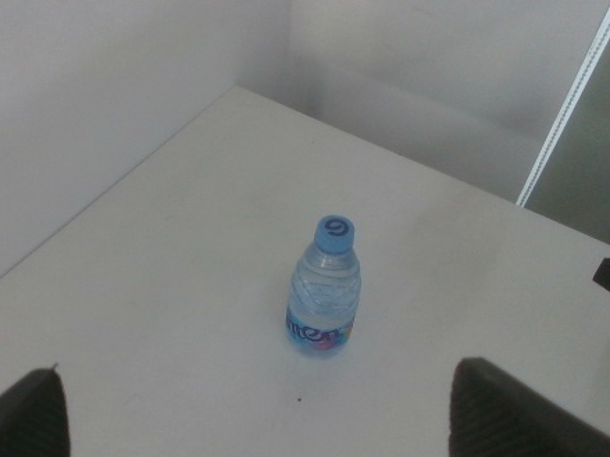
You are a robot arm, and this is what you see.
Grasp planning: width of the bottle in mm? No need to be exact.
61 millimeters

